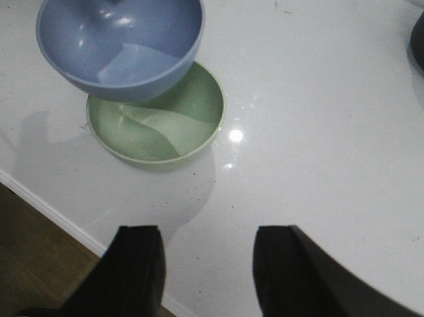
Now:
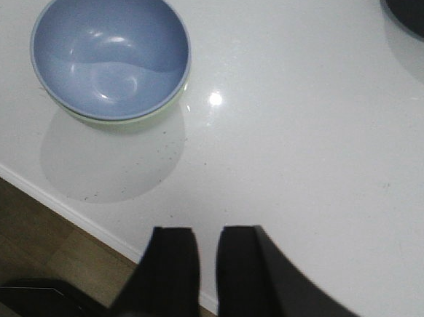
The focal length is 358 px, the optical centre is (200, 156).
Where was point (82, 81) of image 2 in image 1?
[120, 123]
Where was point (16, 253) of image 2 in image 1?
[34, 281]
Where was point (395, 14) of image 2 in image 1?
[422, 69]
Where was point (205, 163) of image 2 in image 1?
[232, 206]
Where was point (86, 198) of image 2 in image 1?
hidden
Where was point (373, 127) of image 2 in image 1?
[401, 179]
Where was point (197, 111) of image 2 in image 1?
[226, 155]
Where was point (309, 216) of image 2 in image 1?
hidden
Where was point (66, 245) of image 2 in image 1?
[83, 276]
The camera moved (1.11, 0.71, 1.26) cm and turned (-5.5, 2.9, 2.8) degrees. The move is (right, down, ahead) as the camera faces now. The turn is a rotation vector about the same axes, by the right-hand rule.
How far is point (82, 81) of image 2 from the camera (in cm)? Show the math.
Same point in image 1: (120, 123)
Lens distortion: small
Without the rotation = (120, 123) rotated by (5.5, -2.9, -2.8) degrees = (97, 92)
Parallax in x = 97 - 82 = 15 px
Pixels from centre = 97 - 200 = -103 px
Depth = (focal length * move right - pixels from centre * move ahead) / parallax = (358 * 1.11 - (-103) * 1.26) / 15 = (397.38 - (-129.78)) / 15 = 527.16 / 15 = 35.1 cm
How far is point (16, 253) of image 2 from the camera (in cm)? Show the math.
Same point in image 1: (34, 281)
Lens distortion: small
Without the rotation = (34, 281) rotated by (5.5, -2.9, -2.8) degrees = (22, 254)
Parallax in x = 22 - 16 = 6 px, too small to triangulate
Estimated depth ~ 106.1 cm
